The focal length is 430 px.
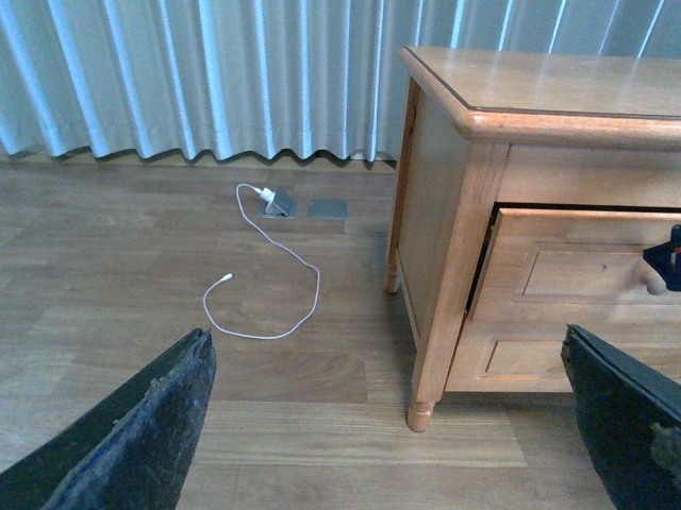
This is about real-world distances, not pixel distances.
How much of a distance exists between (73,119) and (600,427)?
1.809 m

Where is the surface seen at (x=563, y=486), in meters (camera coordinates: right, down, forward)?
(0.324, 0.327, 0.610)

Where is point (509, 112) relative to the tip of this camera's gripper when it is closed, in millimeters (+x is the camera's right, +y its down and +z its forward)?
(140, -153, 271)

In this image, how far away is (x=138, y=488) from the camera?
73 millimetres

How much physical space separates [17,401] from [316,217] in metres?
0.835

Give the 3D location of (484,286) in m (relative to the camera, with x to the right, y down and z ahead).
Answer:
(0.167, 0.029, 0.490)

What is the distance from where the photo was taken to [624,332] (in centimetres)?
54.0

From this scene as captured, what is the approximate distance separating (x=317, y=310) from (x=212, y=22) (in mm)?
1005

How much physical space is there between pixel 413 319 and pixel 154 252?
0.735 m

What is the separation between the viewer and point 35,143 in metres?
1.566

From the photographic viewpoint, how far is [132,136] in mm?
1532

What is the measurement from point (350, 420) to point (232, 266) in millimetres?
525

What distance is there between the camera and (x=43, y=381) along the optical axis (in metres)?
0.751

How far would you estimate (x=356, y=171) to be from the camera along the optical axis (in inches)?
63.22

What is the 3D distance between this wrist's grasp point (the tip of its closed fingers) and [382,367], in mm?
721

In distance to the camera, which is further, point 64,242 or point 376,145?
point 376,145

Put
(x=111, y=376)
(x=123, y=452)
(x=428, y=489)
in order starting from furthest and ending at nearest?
(x=111, y=376) → (x=428, y=489) → (x=123, y=452)

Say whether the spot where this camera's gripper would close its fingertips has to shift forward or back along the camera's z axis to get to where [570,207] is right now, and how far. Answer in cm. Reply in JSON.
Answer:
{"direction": "forward", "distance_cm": 34.2}

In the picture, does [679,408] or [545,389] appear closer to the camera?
[679,408]

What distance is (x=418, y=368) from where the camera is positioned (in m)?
0.607

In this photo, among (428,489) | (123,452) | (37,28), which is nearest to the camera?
(123,452)

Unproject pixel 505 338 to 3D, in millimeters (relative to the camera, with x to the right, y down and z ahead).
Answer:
(212, 99, 542)

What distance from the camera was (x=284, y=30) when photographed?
1.356 metres

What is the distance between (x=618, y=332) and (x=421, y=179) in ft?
1.086

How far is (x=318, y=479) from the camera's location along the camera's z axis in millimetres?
614

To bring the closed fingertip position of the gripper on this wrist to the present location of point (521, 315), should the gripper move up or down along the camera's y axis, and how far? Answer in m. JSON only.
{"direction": "down", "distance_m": 0.045}

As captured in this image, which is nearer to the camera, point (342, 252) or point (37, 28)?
point (342, 252)
